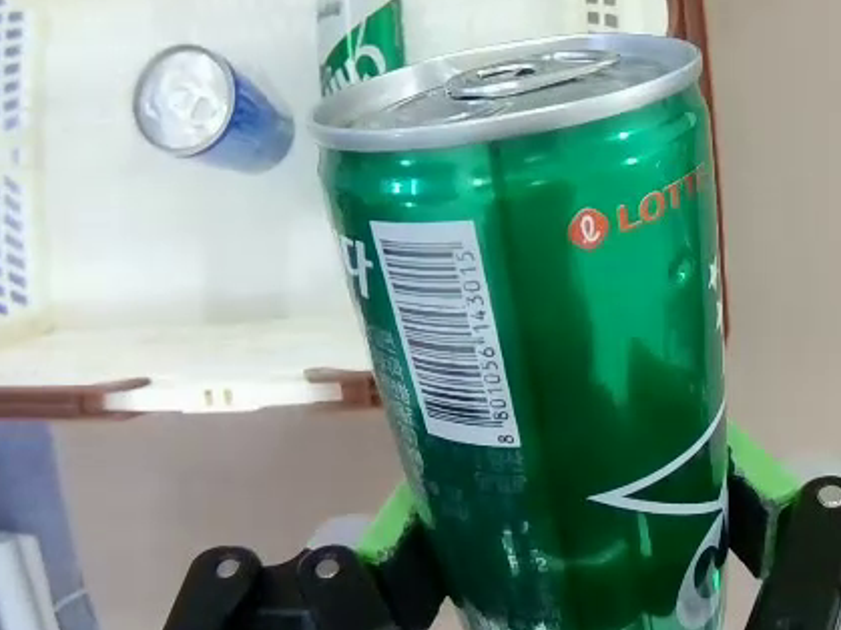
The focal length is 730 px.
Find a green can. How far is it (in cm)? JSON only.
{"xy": [520, 189], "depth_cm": 7.9}
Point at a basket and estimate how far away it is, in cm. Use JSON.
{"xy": [75, 269], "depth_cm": 41.8}
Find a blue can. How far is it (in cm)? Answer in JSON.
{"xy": [199, 109], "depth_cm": 30.6}
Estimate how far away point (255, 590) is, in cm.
9.5
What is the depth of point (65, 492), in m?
0.417
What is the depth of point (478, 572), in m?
0.102
